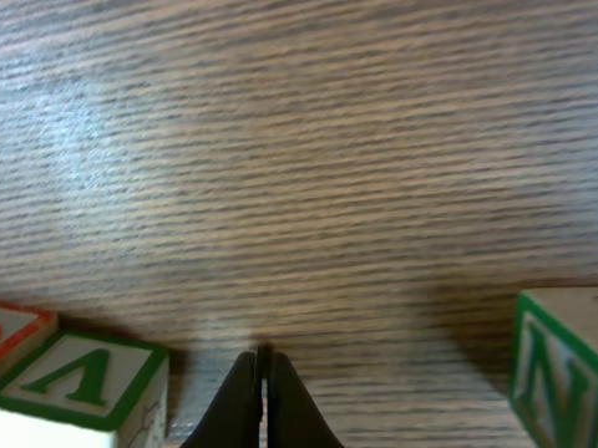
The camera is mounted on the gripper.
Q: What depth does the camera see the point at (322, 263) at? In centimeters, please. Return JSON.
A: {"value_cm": 9.2}
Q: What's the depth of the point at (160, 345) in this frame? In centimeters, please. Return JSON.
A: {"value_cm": 10.0}
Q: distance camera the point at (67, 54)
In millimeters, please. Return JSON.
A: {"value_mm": 83}
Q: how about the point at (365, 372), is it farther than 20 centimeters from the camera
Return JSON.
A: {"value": false}
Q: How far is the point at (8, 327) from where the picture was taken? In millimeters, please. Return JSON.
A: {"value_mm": 90}
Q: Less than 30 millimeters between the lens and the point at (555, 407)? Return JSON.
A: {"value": false}
